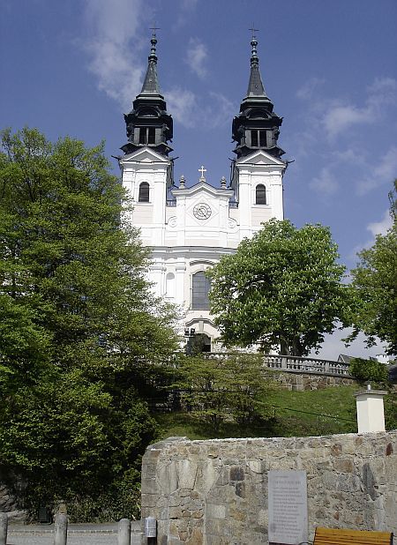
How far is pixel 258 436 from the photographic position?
22469mm

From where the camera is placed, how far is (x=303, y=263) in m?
34.2

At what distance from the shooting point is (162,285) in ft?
150

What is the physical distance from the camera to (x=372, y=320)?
2823 cm

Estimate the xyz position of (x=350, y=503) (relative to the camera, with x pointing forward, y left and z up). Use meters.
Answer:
(8.91, -2.29, -3.48)

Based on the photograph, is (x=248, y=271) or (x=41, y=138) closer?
(x=41, y=138)

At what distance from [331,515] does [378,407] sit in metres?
2.34

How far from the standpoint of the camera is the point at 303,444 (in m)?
9.78

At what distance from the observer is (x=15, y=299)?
19359mm

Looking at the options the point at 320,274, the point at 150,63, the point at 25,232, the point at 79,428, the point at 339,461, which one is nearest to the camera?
the point at 339,461

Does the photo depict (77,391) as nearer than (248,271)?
Yes

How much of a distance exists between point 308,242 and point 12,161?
17.9 meters

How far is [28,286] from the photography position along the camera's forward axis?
831 inches

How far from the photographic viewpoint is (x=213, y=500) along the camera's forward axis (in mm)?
10914

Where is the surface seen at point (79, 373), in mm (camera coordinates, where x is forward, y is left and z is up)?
(19781, 3959, -3370)

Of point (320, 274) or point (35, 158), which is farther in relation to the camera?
point (320, 274)

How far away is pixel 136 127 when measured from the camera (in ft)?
169

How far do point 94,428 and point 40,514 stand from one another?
10.0 ft

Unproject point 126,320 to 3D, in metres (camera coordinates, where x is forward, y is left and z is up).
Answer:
(22.42, 2.72, -1.82)

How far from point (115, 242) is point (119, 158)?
2725 cm

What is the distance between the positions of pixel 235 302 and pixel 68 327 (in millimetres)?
14125

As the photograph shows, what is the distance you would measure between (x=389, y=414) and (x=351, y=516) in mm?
15395

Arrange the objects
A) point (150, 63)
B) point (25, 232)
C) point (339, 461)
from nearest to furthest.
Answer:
point (339, 461), point (25, 232), point (150, 63)
